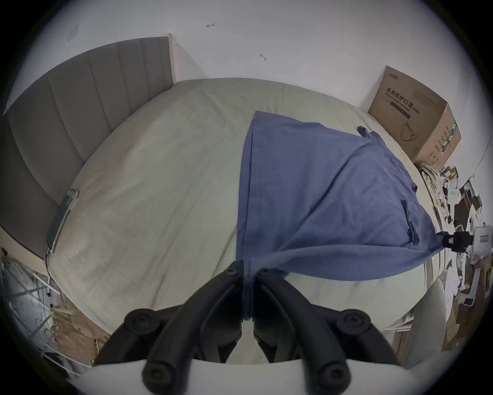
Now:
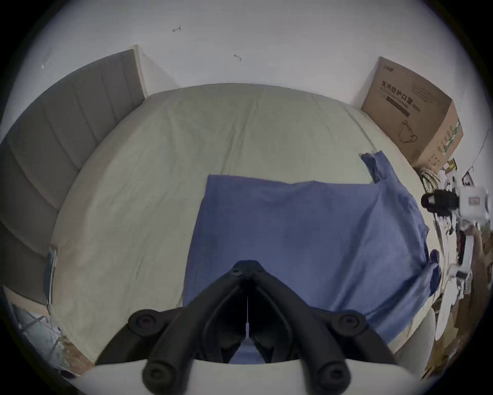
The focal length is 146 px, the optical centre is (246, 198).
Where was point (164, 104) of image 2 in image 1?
[198, 87]
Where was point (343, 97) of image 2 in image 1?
[353, 100]
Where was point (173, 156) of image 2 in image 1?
[222, 118]
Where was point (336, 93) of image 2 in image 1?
[346, 96]
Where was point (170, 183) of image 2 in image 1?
[224, 133]
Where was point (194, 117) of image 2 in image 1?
[232, 97]
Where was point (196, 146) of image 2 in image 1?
[240, 115]
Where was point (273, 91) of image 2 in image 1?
[293, 89]
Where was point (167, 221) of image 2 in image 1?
[226, 154]
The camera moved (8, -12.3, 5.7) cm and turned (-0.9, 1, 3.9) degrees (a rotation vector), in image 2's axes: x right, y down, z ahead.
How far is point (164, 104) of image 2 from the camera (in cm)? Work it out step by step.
In image 1: (198, 87)
Lens distortion: too large to triangulate
Estimated depth ~ 50.3 cm
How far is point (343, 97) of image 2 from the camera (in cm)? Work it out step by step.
In image 1: (353, 100)
Lens distortion: too large to triangulate
Estimated depth ~ 69.9 cm
